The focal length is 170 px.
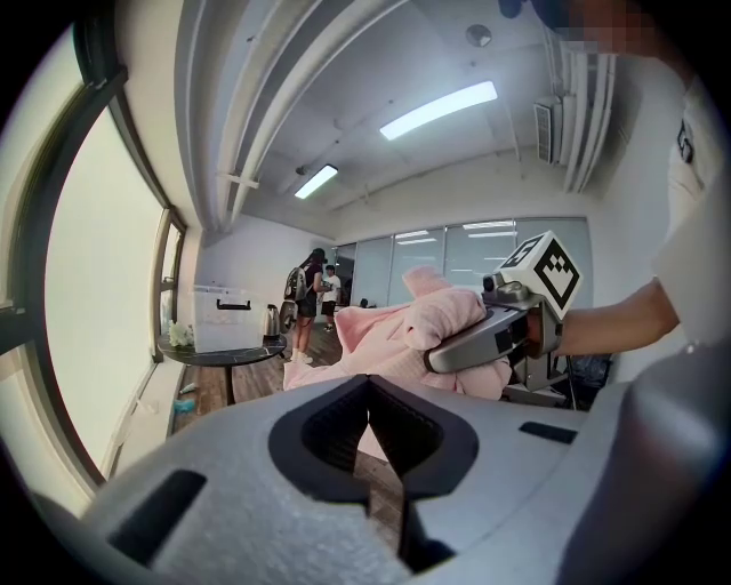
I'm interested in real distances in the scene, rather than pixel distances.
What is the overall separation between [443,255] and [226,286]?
423.5cm

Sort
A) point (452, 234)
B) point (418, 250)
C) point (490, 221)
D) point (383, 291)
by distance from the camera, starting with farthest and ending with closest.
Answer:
point (383, 291)
point (418, 250)
point (452, 234)
point (490, 221)

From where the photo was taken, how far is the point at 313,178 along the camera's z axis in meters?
2.40

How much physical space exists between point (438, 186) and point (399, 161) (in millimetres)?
825

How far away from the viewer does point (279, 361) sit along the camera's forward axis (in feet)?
7.03

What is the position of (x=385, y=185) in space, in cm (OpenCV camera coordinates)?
(40.5, -228.4, 335.5)

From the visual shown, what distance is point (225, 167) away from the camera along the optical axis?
980mm

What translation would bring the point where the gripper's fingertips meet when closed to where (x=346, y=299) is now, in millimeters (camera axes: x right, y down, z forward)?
(-513, 156, 4214)

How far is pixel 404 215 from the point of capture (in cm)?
319.2

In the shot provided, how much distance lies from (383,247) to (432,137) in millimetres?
2215

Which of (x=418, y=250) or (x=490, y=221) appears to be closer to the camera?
(x=490, y=221)

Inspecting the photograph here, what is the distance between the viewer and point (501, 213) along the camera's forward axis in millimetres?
2027

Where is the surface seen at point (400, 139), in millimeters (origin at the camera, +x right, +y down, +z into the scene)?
(509, -2297, 2084)

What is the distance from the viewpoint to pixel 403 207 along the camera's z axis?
3207mm

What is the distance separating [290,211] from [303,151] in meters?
1.74

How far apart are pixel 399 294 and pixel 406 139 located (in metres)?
2.64

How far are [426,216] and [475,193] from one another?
922 millimetres

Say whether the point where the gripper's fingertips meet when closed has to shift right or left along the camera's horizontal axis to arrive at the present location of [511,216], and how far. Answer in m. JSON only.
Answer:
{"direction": "right", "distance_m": 2.080}

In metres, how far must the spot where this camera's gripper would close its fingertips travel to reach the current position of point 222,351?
0.95

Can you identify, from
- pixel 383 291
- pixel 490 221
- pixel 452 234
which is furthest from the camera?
pixel 383 291

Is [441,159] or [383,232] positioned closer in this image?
[441,159]

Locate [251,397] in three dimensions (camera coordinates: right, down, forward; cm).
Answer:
(-107.6, 99.0, 129.3)

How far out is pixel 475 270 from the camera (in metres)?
2.38

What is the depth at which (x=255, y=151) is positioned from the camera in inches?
35.18

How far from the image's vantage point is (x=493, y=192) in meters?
2.07

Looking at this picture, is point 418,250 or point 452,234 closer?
point 452,234

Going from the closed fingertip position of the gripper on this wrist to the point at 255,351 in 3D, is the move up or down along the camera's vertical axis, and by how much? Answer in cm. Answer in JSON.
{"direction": "down", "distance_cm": 26.0}
